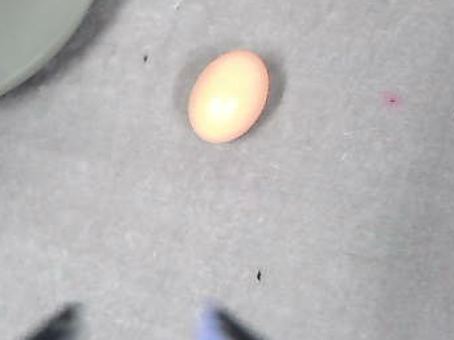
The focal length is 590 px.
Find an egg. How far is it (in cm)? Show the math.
Pixel: (228, 98)
Edge pixels: (206, 140), (251, 52)
Apparent span = √((251 - 206)² + (140 - 52)²) = 99 px
Actual span ≈ 5.9 cm
Distance = focal length × actual span / apparent span = 590 × 5.9 / 99 = 35.2 cm
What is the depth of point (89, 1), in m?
0.396
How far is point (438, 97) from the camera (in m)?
0.358
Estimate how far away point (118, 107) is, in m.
0.403
